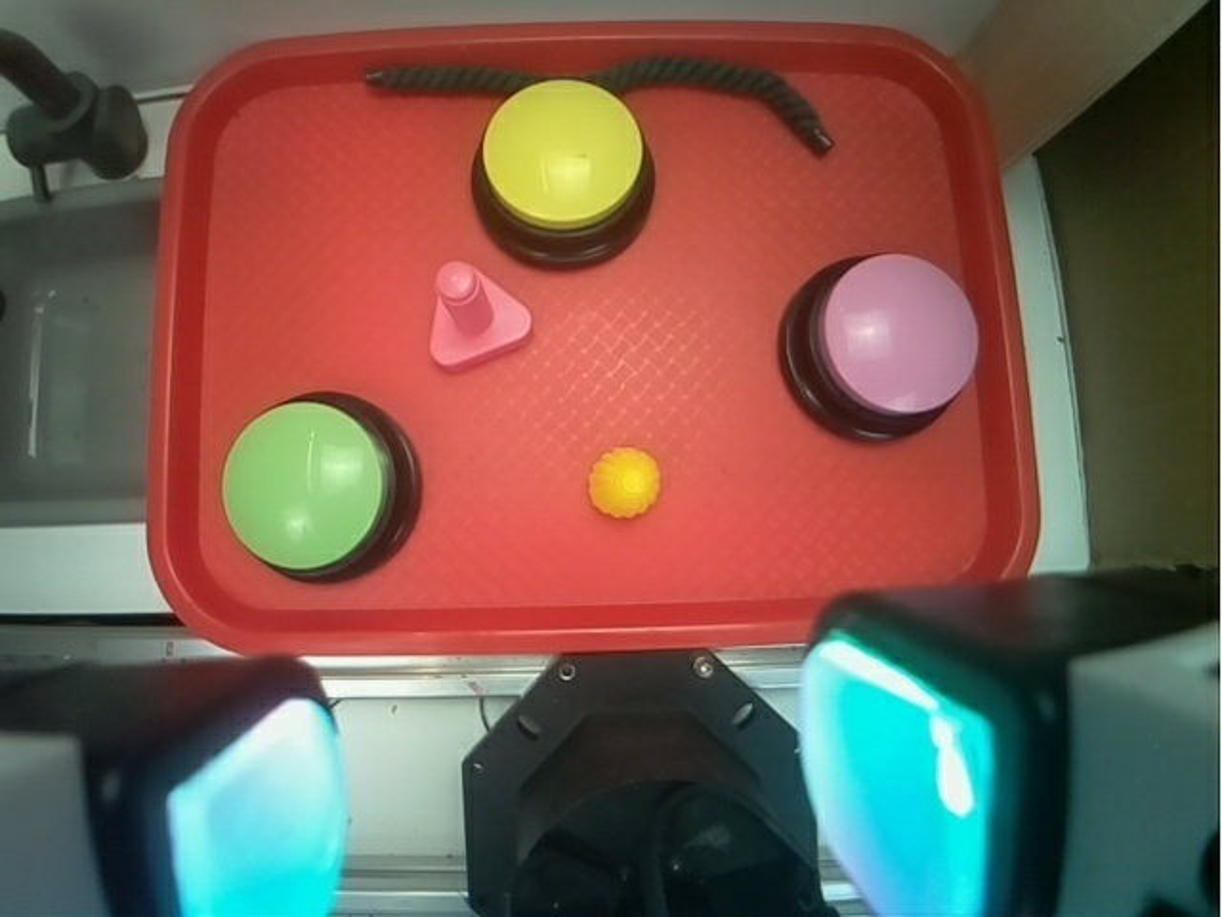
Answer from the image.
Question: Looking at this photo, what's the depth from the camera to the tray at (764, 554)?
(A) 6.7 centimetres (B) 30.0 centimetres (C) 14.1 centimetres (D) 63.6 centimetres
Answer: (B)

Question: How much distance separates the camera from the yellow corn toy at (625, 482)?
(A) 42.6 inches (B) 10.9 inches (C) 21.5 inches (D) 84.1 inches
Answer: (B)

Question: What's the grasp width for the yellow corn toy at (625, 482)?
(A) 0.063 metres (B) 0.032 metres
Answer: (B)

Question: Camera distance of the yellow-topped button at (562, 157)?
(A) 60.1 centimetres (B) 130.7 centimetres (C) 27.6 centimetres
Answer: (C)

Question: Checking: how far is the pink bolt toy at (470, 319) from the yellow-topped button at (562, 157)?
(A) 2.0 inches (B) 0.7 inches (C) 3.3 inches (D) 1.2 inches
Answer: (C)

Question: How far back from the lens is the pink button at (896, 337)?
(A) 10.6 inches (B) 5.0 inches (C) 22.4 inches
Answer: (A)

